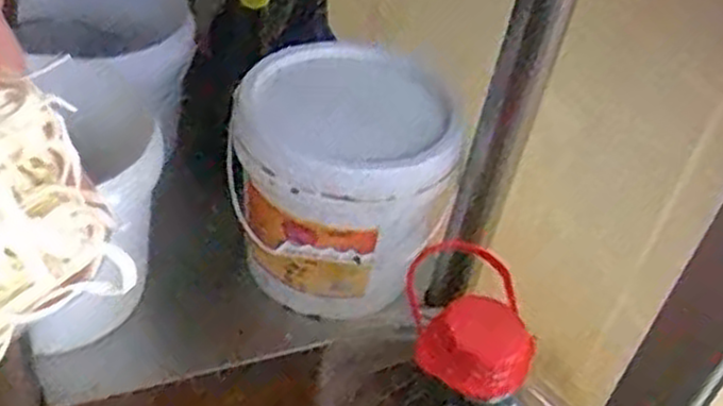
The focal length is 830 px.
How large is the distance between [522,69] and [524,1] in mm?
87

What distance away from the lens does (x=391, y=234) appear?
76.2cm

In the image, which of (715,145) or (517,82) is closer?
(715,145)

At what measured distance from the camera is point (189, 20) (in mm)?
893

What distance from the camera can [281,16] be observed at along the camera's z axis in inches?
33.94

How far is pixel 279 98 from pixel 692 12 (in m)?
0.37

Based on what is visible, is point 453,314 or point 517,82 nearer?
point 453,314

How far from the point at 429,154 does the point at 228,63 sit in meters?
0.28

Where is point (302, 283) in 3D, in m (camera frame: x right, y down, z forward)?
(-0.057, 0.078, 0.805)

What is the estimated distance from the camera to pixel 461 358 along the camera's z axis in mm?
617

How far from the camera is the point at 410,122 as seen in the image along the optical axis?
0.77m

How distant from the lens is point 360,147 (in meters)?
0.75

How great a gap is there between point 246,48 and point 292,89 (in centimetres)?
12.7

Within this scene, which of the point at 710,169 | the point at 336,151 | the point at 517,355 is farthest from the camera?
the point at 336,151

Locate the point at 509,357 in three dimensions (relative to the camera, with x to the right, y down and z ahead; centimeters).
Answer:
(10.8, 11.3, 61.4)

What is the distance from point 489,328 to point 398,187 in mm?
169

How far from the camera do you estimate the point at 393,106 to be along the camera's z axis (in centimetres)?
77.3

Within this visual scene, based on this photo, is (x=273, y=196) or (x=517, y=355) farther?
(x=273, y=196)

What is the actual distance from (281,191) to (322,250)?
0.07m

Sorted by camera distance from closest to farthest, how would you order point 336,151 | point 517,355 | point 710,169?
point 517,355, point 710,169, point 336,151

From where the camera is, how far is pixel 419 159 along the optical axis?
74.2 centimetres

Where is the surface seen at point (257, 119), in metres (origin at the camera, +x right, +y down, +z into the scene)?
(-0.096, -0.077, 0.763)

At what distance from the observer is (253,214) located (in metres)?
0.78
